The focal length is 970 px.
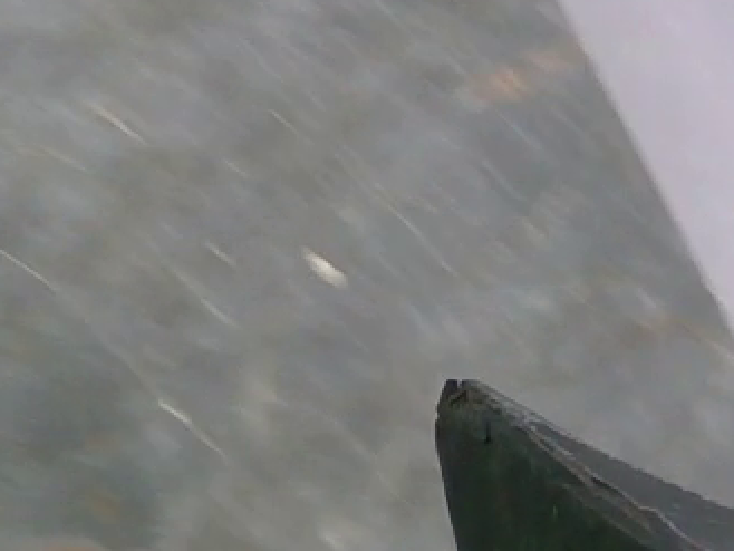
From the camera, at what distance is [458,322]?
0.33 meters

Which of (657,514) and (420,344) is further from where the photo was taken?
(420,344)

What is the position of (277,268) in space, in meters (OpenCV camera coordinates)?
(-0.029, -0.002, 0.305)

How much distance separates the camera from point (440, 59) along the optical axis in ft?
1.22

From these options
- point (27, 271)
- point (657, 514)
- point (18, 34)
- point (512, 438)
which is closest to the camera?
point (657, 514)

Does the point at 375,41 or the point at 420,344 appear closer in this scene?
the point at 420,344

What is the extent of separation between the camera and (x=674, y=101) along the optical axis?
16.43 inches

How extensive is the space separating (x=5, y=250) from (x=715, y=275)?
0.27 metres

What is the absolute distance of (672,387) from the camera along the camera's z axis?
1.174 feet

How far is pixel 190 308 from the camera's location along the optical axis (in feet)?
0.94

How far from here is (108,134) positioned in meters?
0.30

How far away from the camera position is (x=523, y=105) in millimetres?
379

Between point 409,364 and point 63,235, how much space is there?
0.12 m

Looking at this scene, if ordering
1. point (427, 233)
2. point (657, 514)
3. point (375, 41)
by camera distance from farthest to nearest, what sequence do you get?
point (375, 41) > point (427, 233) > point (657, 514)

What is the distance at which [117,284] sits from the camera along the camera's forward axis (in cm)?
27.8

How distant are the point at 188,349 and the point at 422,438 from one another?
78mm

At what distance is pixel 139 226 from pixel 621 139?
198 millimetres

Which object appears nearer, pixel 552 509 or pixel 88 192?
pixel 552 509

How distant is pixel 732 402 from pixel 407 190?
0.14m

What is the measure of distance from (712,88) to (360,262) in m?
0.17

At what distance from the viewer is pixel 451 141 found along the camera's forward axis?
1.170 ft

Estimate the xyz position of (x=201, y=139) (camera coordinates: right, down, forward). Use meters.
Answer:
(-0.054, -0.044, 0.311)

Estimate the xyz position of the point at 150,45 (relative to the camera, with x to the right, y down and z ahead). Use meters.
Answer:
(-0.072, -0.077, 0.315)
